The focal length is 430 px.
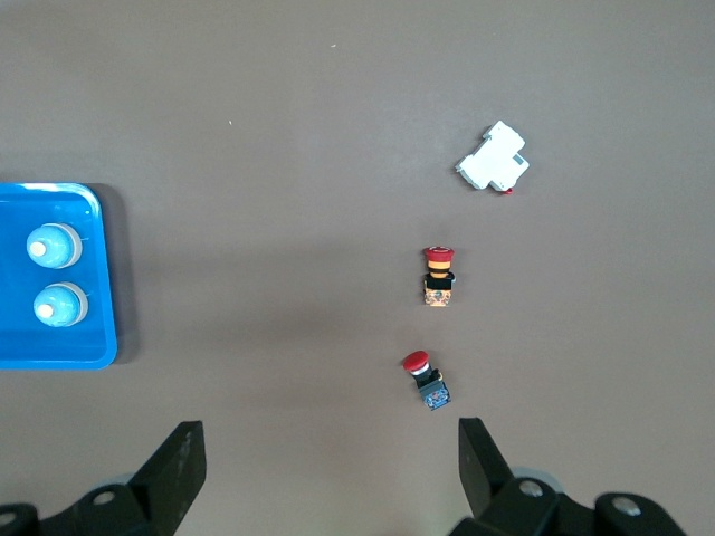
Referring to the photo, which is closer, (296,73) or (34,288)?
(296,73)

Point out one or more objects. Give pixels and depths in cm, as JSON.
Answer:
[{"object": "white block", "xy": [492, 156], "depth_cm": 53.7}]

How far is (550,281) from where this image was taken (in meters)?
0.596

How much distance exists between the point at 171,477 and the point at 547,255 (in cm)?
56.6

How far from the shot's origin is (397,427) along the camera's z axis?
0.645 meters

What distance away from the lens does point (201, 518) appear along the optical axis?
0.690 m

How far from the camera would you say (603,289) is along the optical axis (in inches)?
23.42

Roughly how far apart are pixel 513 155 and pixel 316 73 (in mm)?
273

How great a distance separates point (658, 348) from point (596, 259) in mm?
162

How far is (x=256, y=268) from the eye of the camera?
61.0 cm

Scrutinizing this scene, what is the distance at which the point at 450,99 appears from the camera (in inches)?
21.97

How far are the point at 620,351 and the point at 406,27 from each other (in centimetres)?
53.0

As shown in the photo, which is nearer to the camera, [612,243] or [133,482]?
[133,482]

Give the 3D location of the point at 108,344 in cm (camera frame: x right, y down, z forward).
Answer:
(-35.4, 10.5, 60.5)

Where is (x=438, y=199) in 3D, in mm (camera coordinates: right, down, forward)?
(105, -95, 582)

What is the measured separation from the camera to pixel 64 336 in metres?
0.638

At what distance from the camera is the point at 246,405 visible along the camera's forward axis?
64.9cm

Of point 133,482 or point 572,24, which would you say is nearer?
point 133,482
